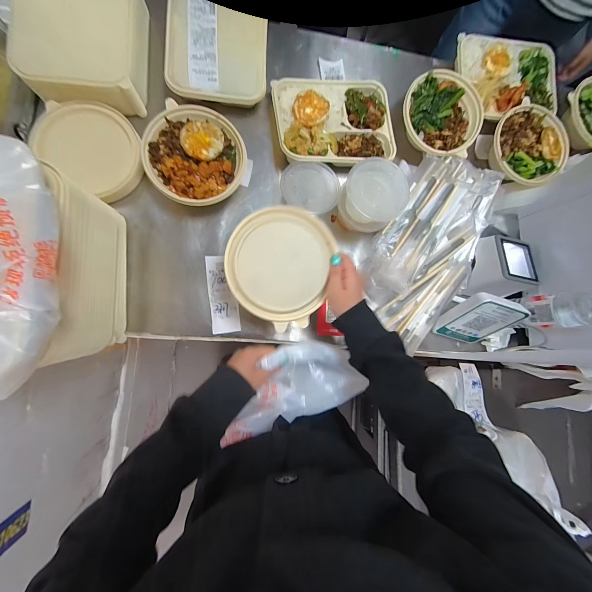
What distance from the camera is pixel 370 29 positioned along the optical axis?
1418mm

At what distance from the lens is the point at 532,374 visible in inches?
25.86

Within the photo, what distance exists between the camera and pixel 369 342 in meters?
0.385

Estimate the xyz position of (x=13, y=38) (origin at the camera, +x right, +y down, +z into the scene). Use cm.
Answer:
(-45.8, -41.7, 43.1)

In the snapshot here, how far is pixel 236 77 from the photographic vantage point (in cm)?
52.7

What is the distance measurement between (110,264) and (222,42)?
47.8cm

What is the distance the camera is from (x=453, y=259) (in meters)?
0.549

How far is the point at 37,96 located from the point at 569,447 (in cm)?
145.0

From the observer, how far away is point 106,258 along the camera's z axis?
1.322ft

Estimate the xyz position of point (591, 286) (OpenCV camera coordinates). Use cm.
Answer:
(49.8, -1.6, 44.9)

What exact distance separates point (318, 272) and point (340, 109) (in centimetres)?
38.6

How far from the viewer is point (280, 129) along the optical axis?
52.5 cm

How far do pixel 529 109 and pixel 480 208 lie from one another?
0.267m

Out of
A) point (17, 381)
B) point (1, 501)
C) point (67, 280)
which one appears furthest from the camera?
point (1, 501)

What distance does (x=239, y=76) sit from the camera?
527 millimetres

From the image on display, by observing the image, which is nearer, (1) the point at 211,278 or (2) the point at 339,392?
(2) the point at 339,392

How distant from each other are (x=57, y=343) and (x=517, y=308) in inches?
26.99

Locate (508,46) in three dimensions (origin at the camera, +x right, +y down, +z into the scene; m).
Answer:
(0.479, -0.562, 0.600)

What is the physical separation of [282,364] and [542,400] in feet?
2.287

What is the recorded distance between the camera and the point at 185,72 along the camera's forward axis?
505mm

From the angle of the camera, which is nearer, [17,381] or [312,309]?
[17,381]

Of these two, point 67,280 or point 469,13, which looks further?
point 469,13

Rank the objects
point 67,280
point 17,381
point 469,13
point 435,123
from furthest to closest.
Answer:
point 469,13
point 435,123
point 67,280
point 17,381
